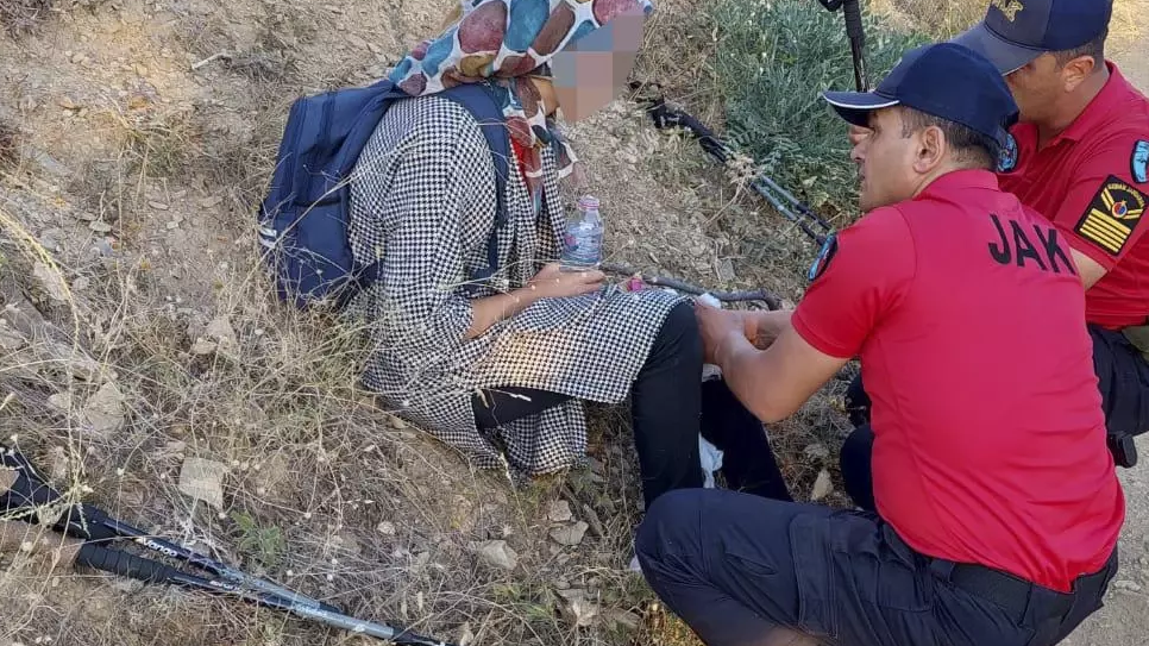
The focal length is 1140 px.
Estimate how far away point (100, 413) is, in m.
2.322
